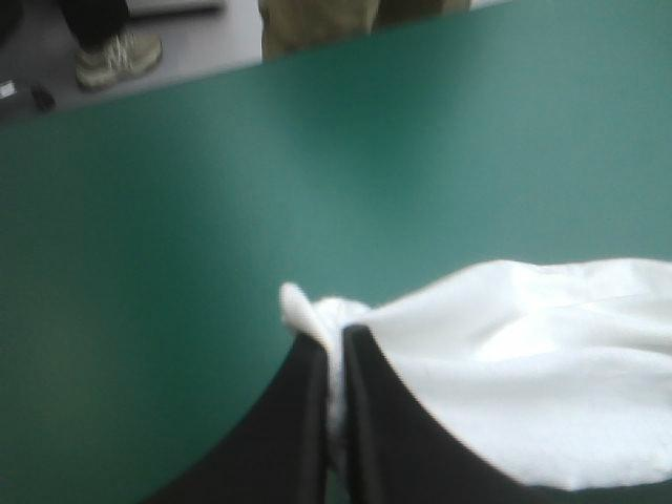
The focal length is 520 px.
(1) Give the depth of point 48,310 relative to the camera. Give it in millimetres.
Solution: about 432 millimeters
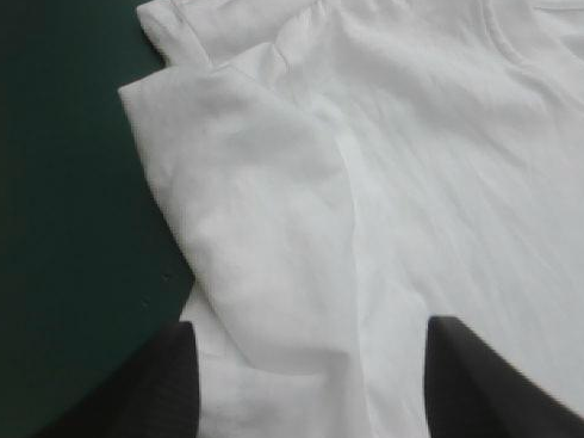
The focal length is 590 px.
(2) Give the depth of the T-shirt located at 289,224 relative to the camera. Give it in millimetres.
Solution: about 232 millimeters
